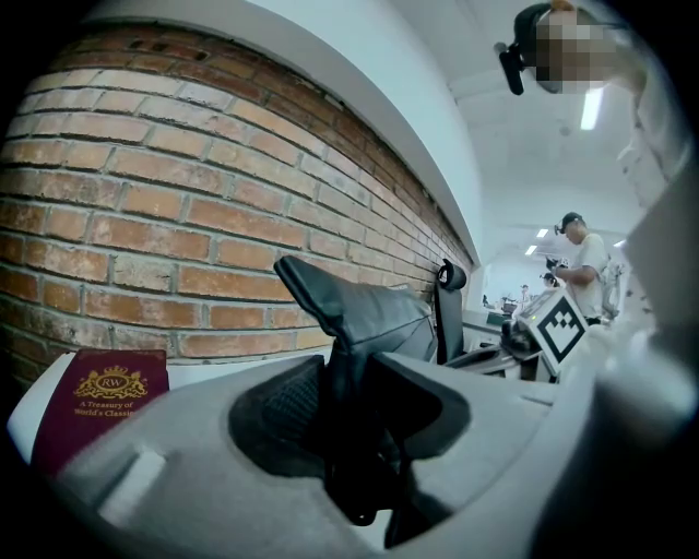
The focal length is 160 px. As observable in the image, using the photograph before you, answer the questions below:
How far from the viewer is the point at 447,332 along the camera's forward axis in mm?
760

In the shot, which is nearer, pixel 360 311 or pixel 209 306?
pixel 360 311

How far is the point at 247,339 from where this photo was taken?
291mm

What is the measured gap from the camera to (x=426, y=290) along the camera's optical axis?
0.879 meters

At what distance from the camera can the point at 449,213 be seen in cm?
86.1

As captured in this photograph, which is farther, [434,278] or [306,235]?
[434,278]

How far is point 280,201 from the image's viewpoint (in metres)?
0.306

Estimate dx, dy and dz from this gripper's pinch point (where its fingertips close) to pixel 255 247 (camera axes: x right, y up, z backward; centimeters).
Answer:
(-18.7, 11.0, -17.5)

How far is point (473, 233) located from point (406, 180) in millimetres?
947

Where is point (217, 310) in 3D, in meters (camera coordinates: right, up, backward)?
(-0.238, -0.061, -0.249)

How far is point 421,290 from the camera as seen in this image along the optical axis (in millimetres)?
824

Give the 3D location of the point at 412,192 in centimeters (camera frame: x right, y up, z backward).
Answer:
(28.0, 37.6, -66.2)

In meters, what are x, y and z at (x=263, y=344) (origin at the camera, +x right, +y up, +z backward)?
(-0.183, -0.145, -0.315)

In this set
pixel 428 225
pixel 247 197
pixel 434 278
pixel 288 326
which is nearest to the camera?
pixel 247 197

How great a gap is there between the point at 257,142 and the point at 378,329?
15.46 inches

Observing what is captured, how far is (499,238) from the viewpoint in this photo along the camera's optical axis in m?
1.679

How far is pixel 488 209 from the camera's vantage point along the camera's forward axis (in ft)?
5.109

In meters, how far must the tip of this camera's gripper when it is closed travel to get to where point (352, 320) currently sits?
0.027

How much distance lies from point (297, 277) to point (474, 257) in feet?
7.205

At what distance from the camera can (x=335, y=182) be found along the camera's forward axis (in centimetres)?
39.2

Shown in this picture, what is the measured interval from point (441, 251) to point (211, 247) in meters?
1.161

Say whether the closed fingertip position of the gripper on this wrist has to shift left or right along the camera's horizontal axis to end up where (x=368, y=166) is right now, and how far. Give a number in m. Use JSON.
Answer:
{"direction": "right", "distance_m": 0.053}

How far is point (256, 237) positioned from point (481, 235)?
2216 millimetres

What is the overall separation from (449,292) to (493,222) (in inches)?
63.14

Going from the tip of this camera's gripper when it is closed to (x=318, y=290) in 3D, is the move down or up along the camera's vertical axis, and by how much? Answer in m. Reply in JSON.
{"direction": "up", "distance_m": 0.045}

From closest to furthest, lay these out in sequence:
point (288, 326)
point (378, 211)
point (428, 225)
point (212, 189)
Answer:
point (212, 189) < point (288, 326) < point (378, 211) < point (428, 225)

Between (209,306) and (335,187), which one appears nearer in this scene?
(209,306)
